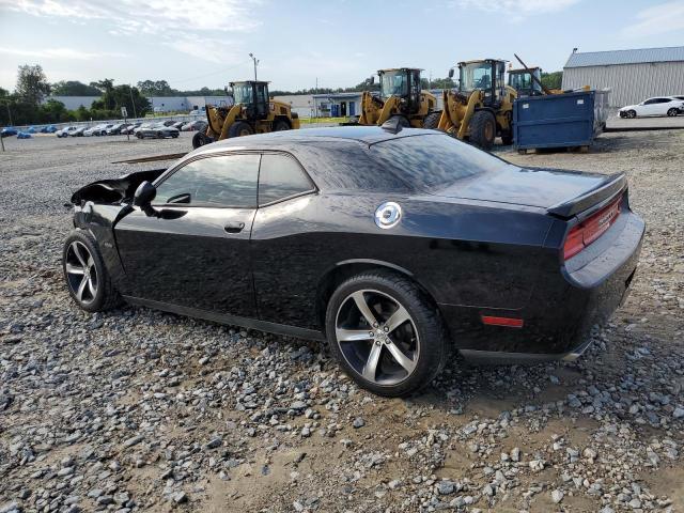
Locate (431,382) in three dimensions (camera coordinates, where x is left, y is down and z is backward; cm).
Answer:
(-52, 73, -301)

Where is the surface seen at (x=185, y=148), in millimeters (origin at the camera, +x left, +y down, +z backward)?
(8363, -5794, -27812)

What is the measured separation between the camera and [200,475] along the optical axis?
253 cm

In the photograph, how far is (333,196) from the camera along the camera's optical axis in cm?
311

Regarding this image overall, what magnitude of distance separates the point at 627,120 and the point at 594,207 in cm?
3301

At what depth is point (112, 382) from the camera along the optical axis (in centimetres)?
346

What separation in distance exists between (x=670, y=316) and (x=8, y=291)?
613 centimetres

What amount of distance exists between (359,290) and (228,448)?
1.09 m

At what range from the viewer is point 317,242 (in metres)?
3.07

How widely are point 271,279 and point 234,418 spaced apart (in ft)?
2.86

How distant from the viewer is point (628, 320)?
382cm

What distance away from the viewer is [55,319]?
461 centimetres

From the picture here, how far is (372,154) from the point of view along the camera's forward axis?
10.7 ft

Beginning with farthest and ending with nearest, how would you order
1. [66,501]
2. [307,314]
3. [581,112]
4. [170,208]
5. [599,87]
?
1. [599,87]
2. [581,112]
3. [170,208]
4. [307,314]
5. [66,501]

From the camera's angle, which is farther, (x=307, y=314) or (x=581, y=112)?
(x=581, y=112)

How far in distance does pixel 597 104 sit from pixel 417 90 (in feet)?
20.4

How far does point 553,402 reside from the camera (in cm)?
288

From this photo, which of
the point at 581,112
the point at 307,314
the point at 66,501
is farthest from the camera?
the point at 581,112

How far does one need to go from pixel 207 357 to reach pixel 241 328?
47cm

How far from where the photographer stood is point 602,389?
2953mm

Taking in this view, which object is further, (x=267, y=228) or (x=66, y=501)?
(x=267, y=228)

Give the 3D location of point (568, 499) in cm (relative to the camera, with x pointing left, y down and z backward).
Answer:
(-95, 103, -220)

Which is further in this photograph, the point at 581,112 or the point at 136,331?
the point at 581,112
